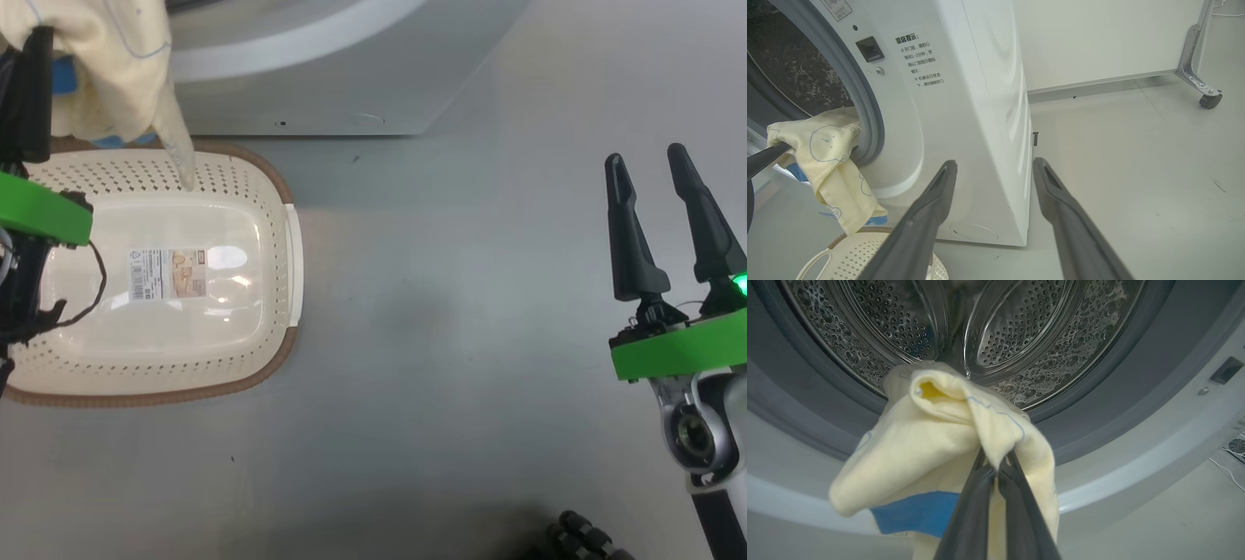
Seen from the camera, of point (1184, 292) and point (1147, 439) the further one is point (1147, 439).
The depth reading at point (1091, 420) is 17.6 cm.
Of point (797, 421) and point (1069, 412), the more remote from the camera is point (1069, 412).
